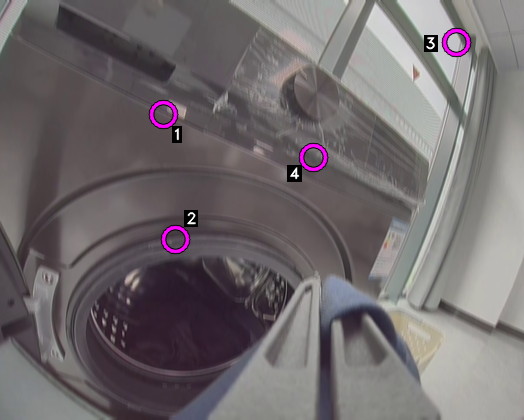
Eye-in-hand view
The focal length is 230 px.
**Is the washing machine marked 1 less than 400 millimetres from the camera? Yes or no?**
Yes.

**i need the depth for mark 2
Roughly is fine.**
224 millimetres.

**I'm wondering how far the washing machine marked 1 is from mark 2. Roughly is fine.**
115 millimetres.

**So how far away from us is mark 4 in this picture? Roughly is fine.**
238 millimetres.

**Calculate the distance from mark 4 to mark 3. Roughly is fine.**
2549 millimetres.

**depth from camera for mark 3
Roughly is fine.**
1253 millimetres.

